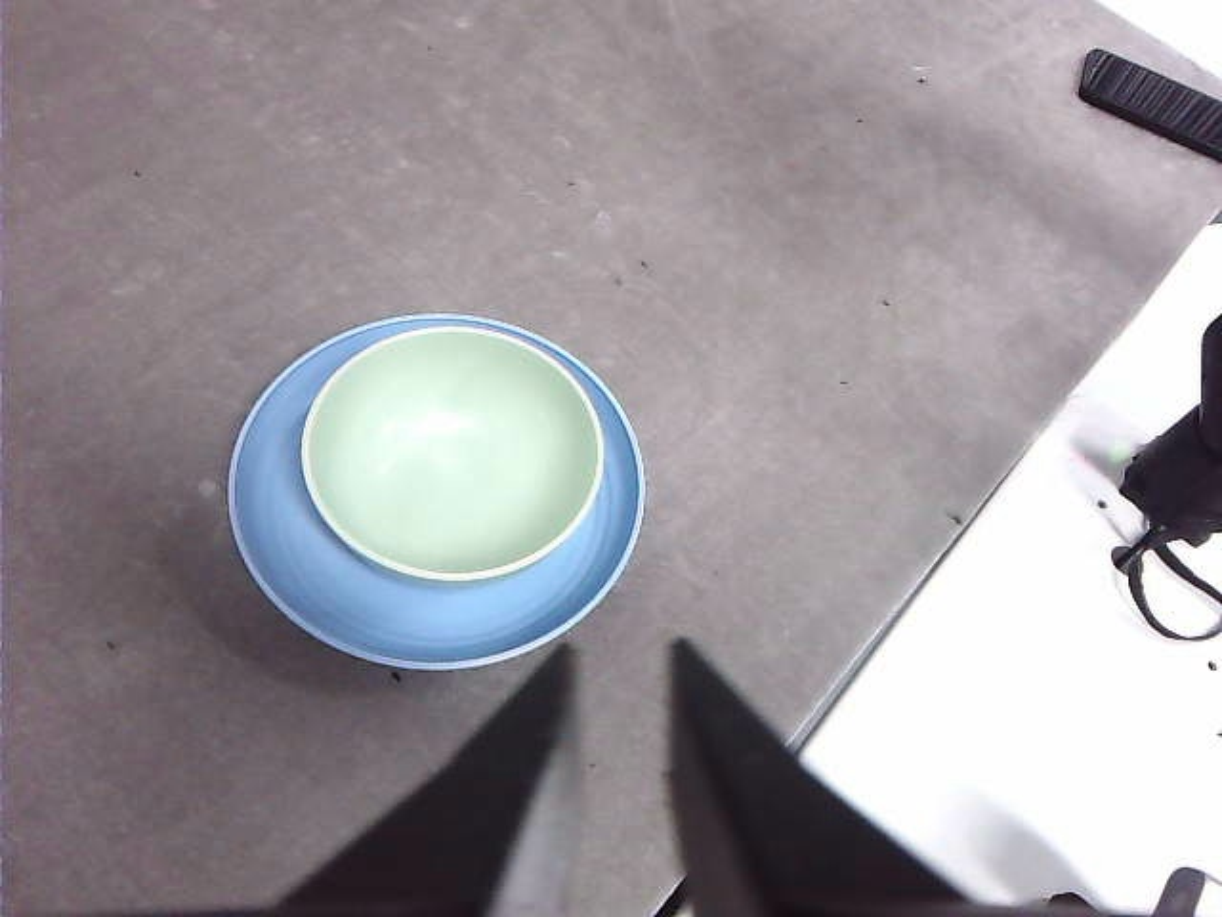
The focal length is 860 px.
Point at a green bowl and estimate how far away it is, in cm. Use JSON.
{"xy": [451, 444], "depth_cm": 45.7}
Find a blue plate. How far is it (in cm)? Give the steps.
Pixel: (384, 616)
Edge pixels: (230, 491), (642, 491)
Size in the image = 642 − 230 = 412 px
Actual size ≈ 19.3 cm
Distance from the camera = focal length × actual size ÷ size in the image = 860 × 19.3 ÷ 412 = 40.3 cm
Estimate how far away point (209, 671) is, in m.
0.387
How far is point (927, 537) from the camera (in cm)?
49.2
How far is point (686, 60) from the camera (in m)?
0.675
